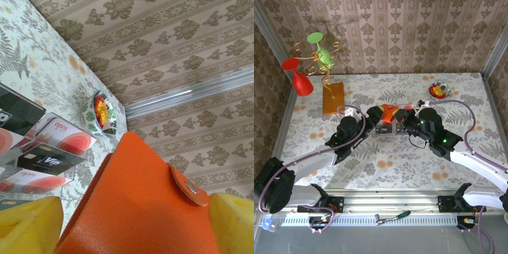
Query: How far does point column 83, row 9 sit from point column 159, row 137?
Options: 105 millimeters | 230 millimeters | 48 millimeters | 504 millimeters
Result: 504 millimeters
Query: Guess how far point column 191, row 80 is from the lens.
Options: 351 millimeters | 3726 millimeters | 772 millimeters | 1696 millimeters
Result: 772 millimeters
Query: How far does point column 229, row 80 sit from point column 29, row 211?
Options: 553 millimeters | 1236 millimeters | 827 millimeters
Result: 827 millimeters
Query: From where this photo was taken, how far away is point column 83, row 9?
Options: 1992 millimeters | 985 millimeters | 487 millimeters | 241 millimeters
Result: 487 millimeters
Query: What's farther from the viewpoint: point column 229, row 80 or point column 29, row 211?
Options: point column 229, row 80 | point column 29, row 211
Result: point column 229, row 80
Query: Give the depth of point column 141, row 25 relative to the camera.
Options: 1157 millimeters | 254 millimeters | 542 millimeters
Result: 542 millimeters
